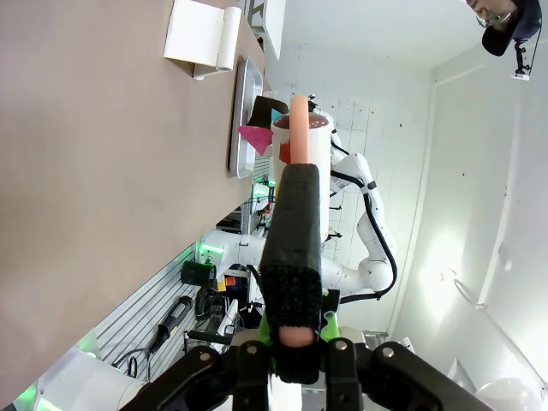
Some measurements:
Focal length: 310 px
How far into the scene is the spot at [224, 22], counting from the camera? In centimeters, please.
42.1 centimeters from the camera.
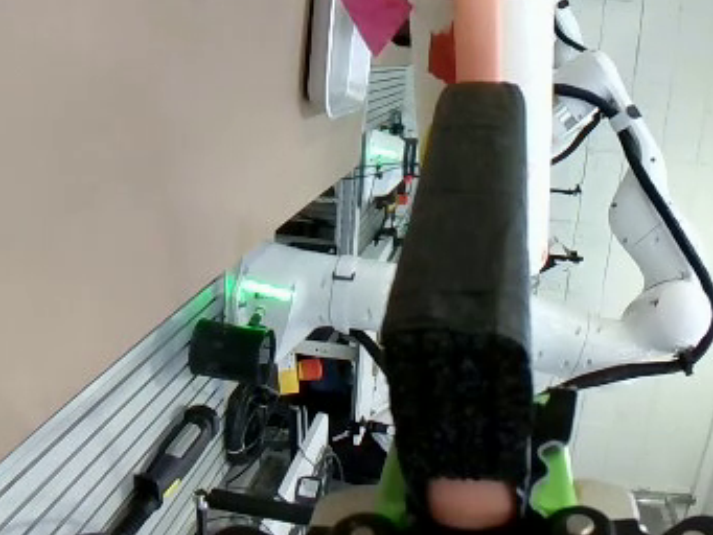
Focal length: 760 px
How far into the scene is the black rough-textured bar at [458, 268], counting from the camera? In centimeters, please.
9.6 centimeters from the camera.
